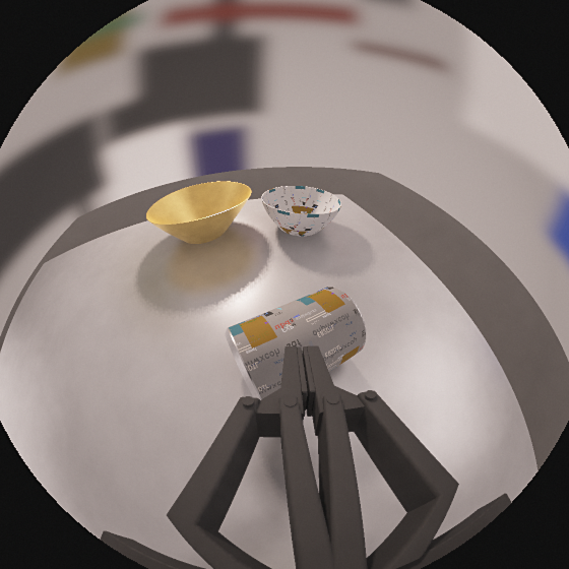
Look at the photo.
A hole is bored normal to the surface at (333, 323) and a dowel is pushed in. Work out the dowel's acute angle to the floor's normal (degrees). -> 21 deg
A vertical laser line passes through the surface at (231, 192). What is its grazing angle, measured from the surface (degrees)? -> 35 deg
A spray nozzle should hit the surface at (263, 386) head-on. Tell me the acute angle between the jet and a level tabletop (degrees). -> 39 deg
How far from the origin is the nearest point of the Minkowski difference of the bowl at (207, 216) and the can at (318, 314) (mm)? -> 175 millimetres
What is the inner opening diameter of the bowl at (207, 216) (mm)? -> 205 millimetres
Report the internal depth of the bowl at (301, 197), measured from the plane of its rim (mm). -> 61 millimetres
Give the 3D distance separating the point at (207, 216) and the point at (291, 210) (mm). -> 214 millimetres
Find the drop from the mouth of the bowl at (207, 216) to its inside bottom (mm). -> 72 millimetres
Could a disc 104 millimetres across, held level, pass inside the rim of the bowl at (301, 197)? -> Yes
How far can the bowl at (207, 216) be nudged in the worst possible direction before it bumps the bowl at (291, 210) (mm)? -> 22 millimetres
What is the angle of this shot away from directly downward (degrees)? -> 44 deg
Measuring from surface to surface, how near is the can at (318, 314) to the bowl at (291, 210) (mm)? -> 149 millimetres
